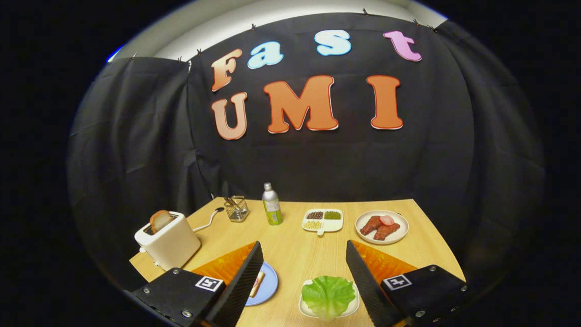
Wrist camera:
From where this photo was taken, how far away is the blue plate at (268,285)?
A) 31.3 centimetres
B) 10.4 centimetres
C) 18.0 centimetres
A)
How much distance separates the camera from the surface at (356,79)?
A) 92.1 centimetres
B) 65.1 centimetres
B)
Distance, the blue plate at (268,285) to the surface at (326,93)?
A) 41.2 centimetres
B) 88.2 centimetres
B)
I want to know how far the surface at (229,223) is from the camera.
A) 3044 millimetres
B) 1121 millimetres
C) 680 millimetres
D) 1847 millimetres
C)
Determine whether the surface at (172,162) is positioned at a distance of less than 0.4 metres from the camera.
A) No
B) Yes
A)
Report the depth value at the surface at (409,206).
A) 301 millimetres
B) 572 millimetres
B)
